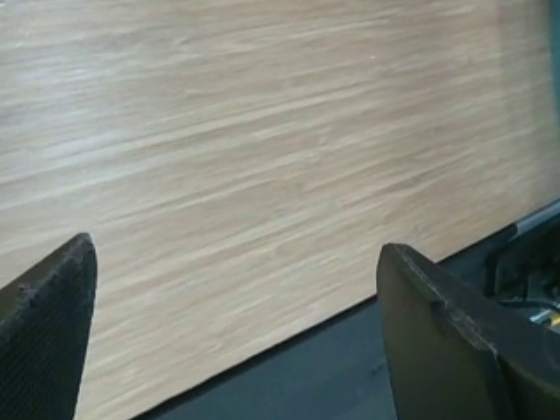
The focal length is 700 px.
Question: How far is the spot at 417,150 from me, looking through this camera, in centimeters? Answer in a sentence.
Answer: The z-distance from the camera to the spot at 417,150 is 43.5 cm.

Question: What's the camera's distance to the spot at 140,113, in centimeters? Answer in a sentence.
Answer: The camera is separated from the spot at 140,113 by 29.7 cm.

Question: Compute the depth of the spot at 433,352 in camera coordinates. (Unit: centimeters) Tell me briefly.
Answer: The spot at 433,352 sits 10.7 cm from the camera.

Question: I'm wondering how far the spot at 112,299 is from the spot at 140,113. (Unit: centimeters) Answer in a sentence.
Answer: The estimated distance from the spot at 112,299 to the spot at 140,113 is 8.4 cm.

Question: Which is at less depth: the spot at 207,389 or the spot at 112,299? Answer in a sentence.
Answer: Between the spot at 207,389 and the spot at 112,299, the lens is nearest to the spot at 112,299.

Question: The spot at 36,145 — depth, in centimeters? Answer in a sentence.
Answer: The distance from the camera to the spot at 36,145 is 27.0 cm.

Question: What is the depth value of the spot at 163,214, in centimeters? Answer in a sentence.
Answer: Relative to the camera, the spot at 163,214 sits at a depth of 31.8 cm.

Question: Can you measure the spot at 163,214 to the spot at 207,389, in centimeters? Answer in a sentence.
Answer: The Euclidean distance from the spot at 163,214 to the spot at 207,389 measures 10.2 cm.

